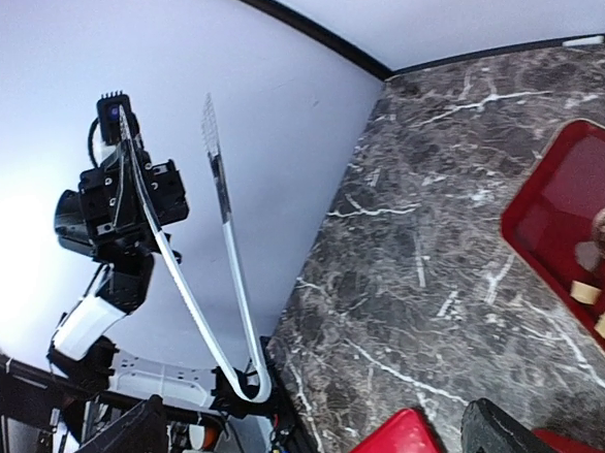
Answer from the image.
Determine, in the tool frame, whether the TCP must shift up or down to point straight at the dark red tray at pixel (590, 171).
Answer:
Up
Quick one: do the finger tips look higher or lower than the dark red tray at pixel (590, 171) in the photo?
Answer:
Lower
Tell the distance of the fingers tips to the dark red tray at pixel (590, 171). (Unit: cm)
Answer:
Around 36.8 centimeters
